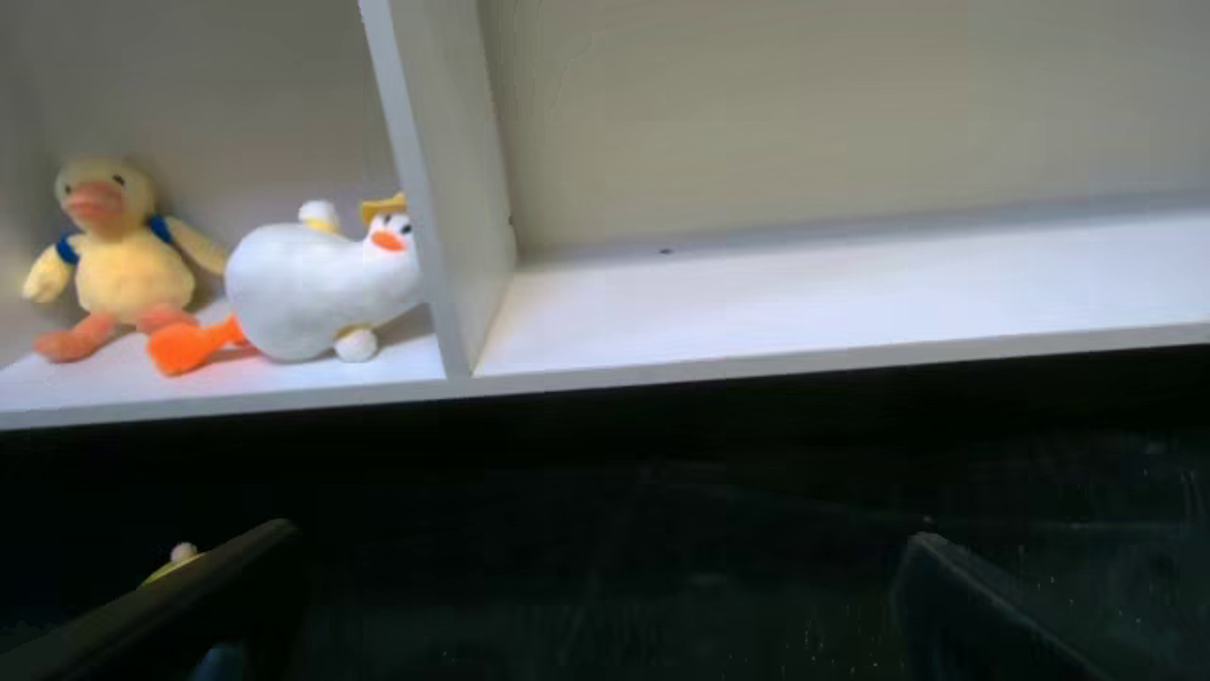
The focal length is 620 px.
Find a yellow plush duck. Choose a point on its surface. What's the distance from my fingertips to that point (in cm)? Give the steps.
Where the fingertips would meet: at (603, 536), depth ≈ 9.9 cm
Yellow plush duck: at (123, 256), depth ≈ 39.9 cm
Ahead = object depth - fingertip depth = 39.9 - 9.9 = 30.0 cm
Right of the fingertips ≈ -31.1 cm
Down from the fingertips ≈ -8.9 cm
Straight-line distance = √(ahead² + right² + down²) = √(30.0² + (-31.1)² + (-8.9)²) = 44.1 cm
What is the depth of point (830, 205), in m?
0.470
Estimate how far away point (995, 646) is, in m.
0.073
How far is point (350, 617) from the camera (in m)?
0.295
